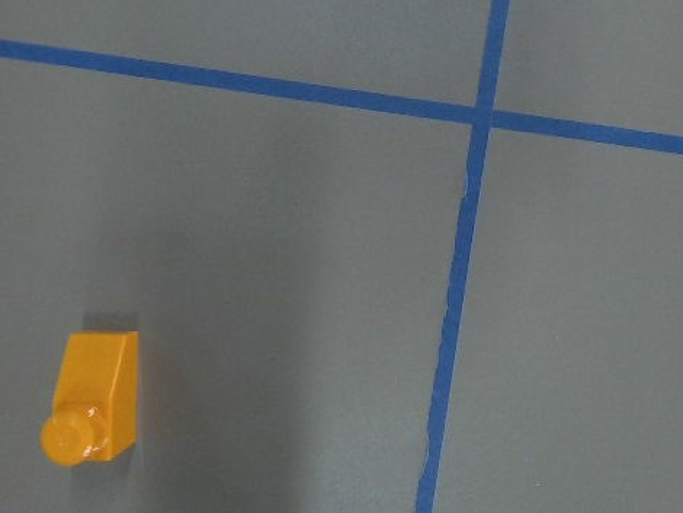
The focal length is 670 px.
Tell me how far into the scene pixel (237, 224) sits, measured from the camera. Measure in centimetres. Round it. about 38 centimetres
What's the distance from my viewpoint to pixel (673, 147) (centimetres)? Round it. about 37 centimetres
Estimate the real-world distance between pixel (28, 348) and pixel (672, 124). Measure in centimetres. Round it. about 39 centimetres
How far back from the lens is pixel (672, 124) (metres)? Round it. about 0.37 metres
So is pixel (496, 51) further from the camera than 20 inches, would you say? no
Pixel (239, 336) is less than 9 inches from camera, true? no
